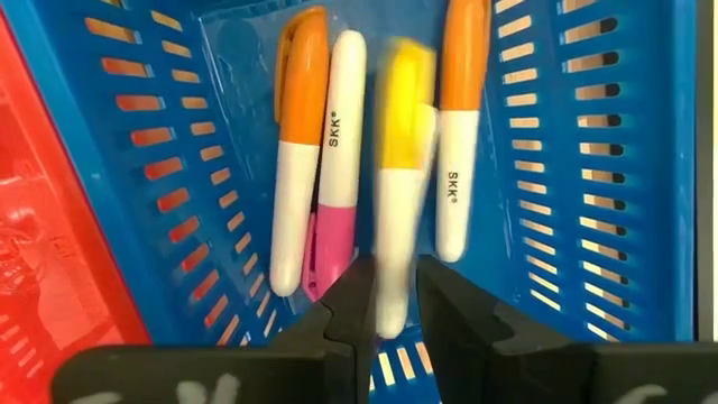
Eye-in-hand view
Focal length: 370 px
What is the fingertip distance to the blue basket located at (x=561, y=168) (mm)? 56mm.
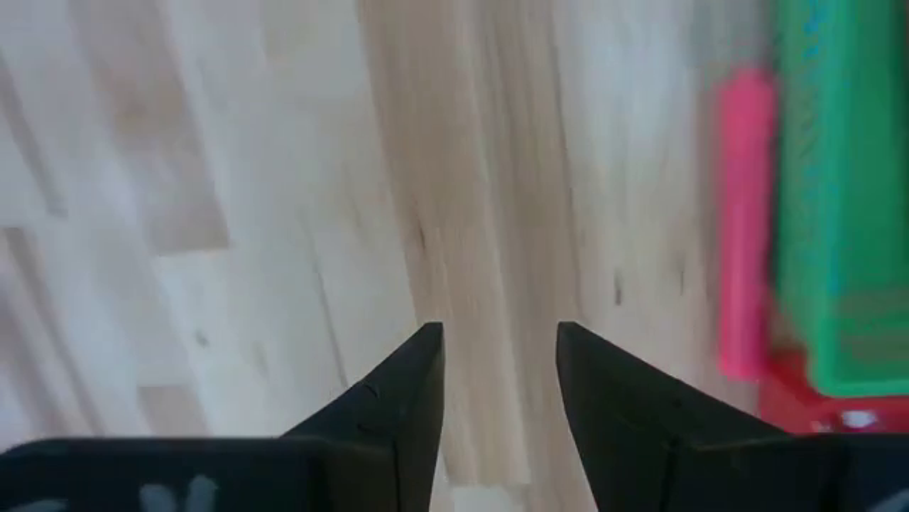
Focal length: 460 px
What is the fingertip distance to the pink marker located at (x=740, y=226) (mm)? 121mm.
